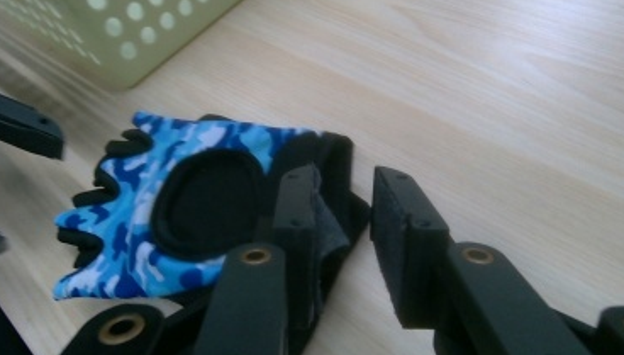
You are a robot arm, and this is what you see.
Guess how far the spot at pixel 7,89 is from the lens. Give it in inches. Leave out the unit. 9.4
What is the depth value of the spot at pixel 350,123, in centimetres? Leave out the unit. 19.0
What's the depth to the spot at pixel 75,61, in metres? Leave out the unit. 0.244
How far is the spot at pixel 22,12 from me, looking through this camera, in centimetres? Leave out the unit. 22.7
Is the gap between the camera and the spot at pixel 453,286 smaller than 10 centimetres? yes
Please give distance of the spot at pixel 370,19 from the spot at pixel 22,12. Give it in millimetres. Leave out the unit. 219
